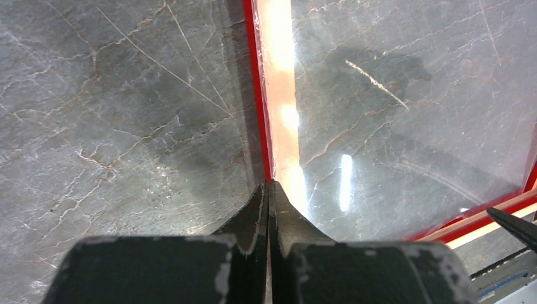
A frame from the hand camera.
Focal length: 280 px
Operator question: is the pane near (x=399, y=78) to the gripper's left in this view? -> Nope
Would the hand remain short of the pane near (x=399, y=78) following a 20 centimeters forward move along its axis? -> Nope
